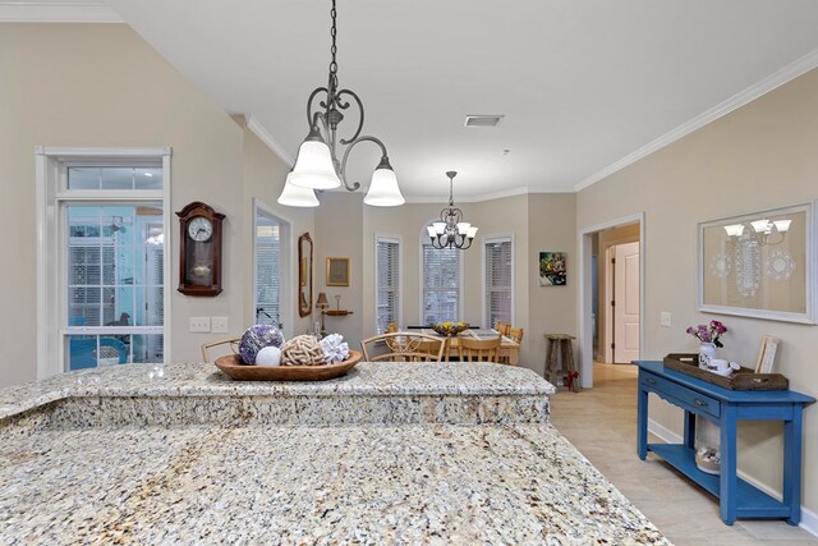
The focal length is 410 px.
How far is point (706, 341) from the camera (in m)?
2.832
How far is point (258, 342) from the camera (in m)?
1.398
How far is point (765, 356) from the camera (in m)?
2.449
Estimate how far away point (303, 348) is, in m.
1.354
